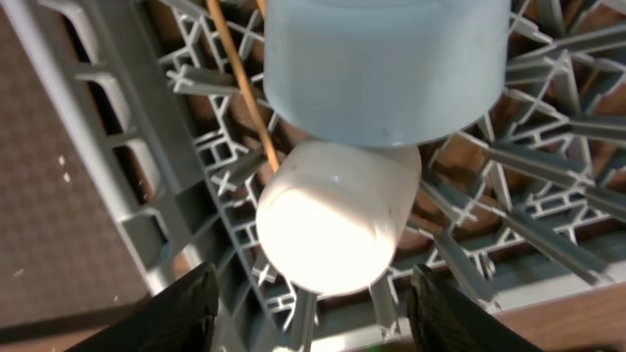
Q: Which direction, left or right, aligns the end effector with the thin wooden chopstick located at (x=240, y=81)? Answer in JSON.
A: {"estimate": "left"}
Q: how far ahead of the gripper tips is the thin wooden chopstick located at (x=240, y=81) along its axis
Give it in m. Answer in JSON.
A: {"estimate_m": 0.147}
